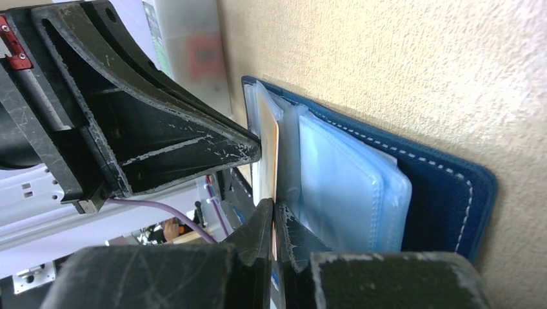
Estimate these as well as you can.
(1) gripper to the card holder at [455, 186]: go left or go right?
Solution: right
